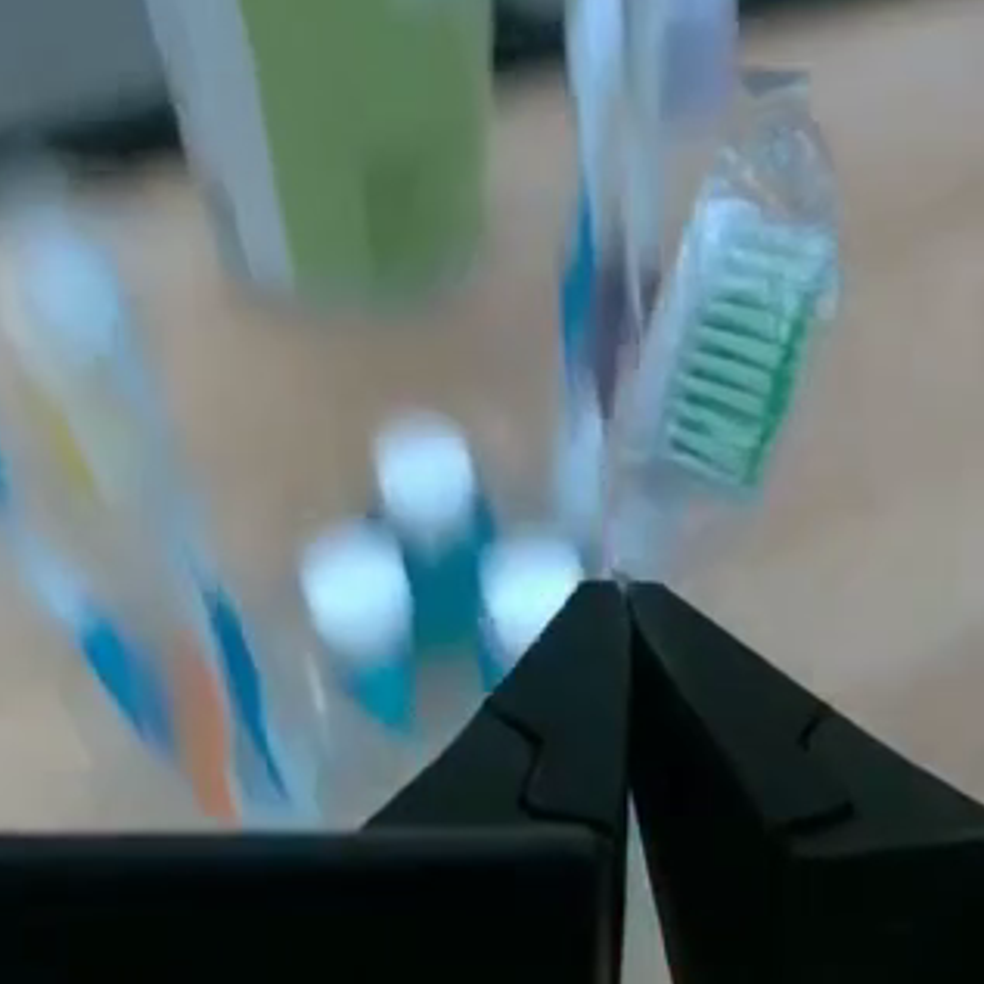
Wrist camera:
The length of the white lid @ column 352, row 560 is about 3.1 cm.
The width of the white lid @ column 352, row 560 is 2.1 cm.
